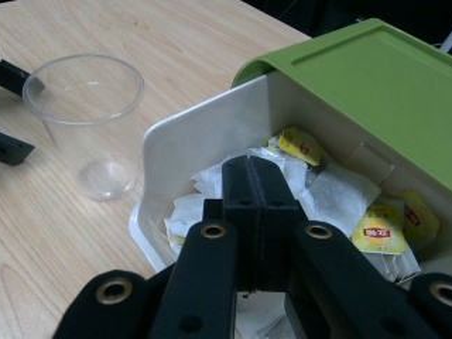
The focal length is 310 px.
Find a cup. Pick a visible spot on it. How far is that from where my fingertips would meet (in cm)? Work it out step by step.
Where the fingertips would meet: at (241, 187), depth ≈ 11.2 cm
Cup: at (84, 91), depth ≈ 22.2 cm
Forward = object depth - fingertip depth = 22.2 - 11.2 = 11.0 cm
Right of the fingertips ≈ -10.5 cm
Down from the fingertips ≈ -6.3 cm
Distance = sqrt(forward^2 + right^2 + down^2) = sqrt(11.0^2 + (-10.5)^2 + (-6.3)^2) = 16.5 cm
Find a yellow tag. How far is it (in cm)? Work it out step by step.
Location: (376, 238)
Edge pixels: (358, 226), (402, 229)
Apparent size = sqrt((402 - 358)^2 + (229 - 226)^2) = 44 px
Actual size ≈ 2.5 cm
Depth = focal length * actual size / apparent size = 310 * 2.5 / 44 = 17.6 cm
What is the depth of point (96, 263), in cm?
21.3
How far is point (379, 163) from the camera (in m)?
0.198
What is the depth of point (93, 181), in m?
0.219
